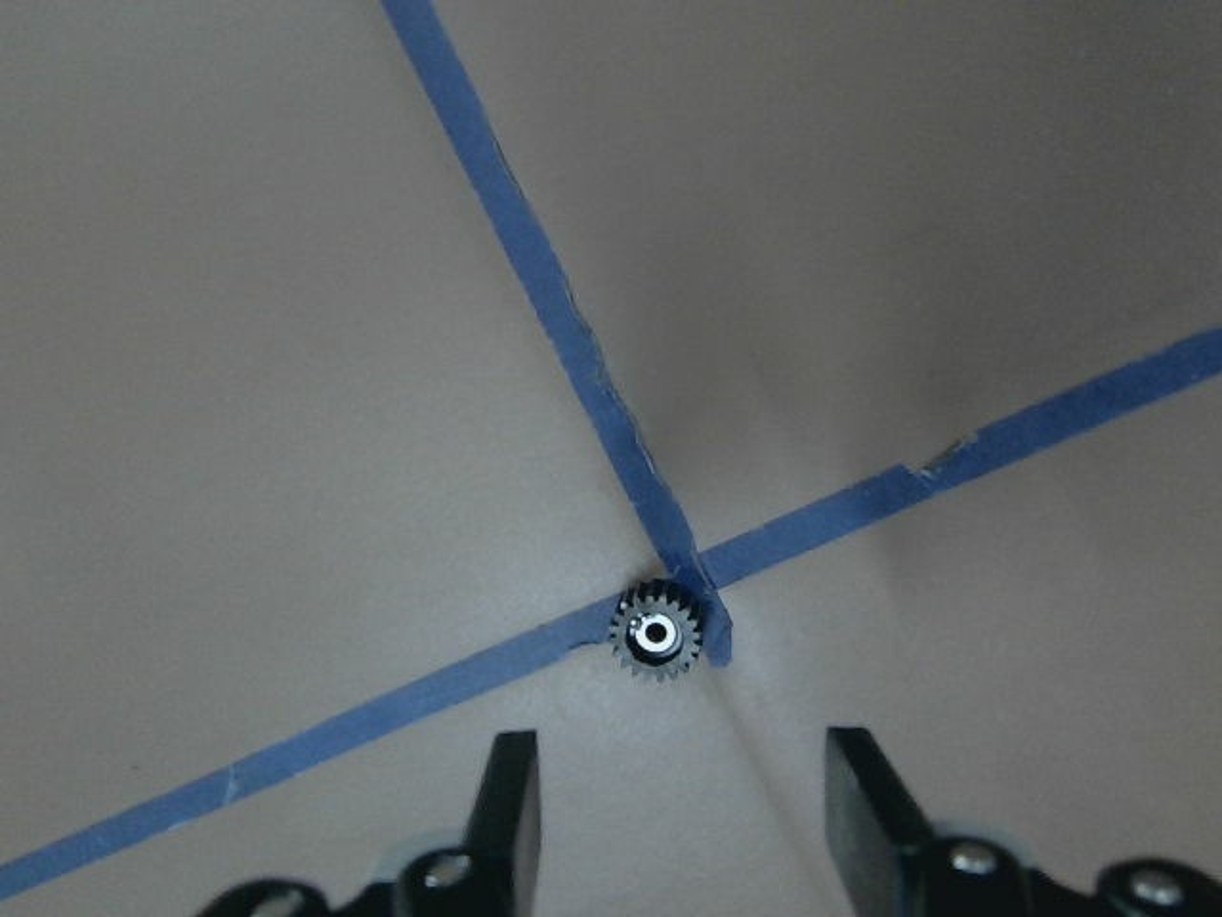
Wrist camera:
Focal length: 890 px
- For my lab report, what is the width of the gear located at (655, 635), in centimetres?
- 2.2 centimetres or so.
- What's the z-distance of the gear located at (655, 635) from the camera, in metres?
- Roughly 0.210 metres from the viewpoint.
